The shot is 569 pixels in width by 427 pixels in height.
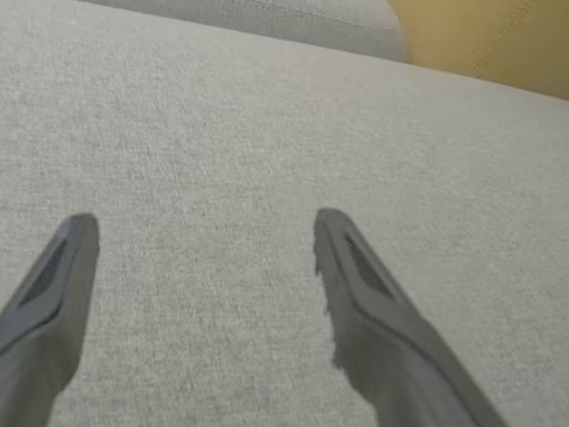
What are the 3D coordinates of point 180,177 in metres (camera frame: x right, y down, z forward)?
(-0.042, -0.014, 0.216)

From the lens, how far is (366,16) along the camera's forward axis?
62.7cm

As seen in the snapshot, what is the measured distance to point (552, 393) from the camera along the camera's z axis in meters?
0.216

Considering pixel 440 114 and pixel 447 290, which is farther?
pixel 440 114

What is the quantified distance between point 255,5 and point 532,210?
1.153ft

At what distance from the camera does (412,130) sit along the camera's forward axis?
1.081ft

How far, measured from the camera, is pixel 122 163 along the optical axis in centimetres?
21.0

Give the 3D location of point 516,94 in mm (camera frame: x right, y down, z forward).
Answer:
(195, -102, 490)

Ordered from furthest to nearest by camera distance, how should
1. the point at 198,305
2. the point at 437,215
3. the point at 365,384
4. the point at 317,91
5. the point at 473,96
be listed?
1. the point at 473,96
2. the point at 317,91
3. the point at 437,215
4. the point at 198,305
5. the point at 365,384

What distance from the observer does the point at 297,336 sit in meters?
0.185

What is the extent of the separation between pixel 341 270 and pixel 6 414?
0.054 metres

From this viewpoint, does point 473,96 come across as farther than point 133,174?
Yes

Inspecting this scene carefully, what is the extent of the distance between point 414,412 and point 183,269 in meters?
0.122

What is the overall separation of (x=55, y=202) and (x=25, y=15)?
0.513ft

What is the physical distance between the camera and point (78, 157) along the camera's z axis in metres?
0.203

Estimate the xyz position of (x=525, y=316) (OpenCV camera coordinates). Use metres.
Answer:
(0.097, 0.042, 0.241)

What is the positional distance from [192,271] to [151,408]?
5.0 centimetres

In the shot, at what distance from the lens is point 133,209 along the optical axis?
195mm

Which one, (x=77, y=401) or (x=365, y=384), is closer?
(x=365, y=384)

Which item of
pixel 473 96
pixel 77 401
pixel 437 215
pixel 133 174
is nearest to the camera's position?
pixel 77 401

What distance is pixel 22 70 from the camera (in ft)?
0.759

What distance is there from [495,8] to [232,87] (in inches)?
18.16

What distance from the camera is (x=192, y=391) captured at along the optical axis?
15.6 cm
